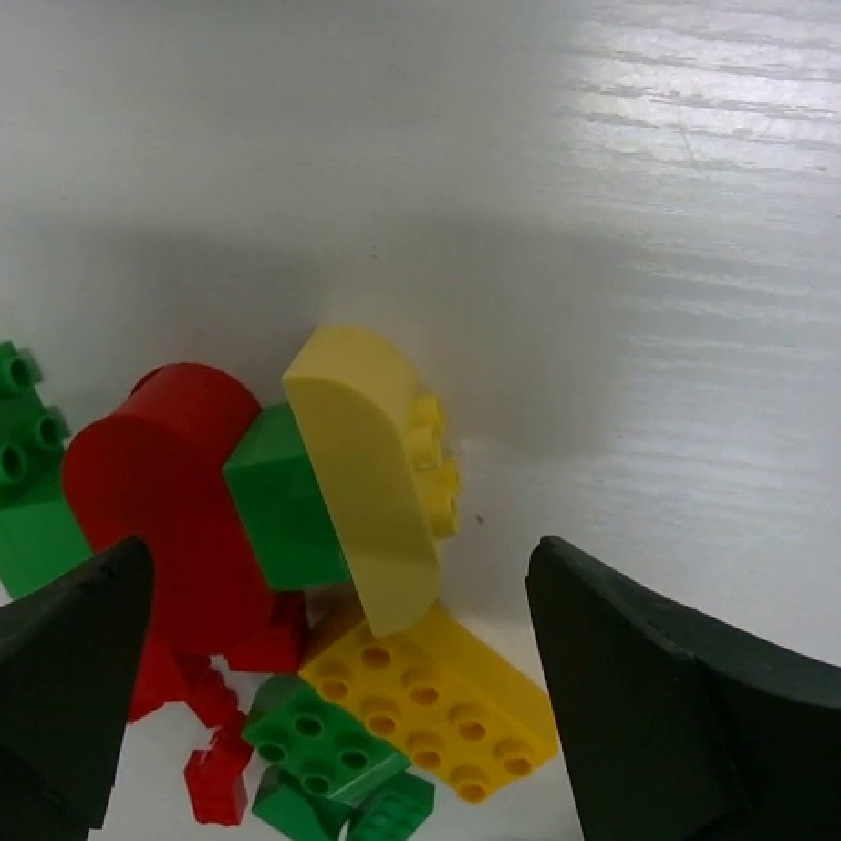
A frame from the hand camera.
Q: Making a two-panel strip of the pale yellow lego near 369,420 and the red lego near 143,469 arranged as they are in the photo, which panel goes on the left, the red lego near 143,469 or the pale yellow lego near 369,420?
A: The red lego
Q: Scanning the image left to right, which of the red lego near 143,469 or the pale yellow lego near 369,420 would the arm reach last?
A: The pale yellow lego
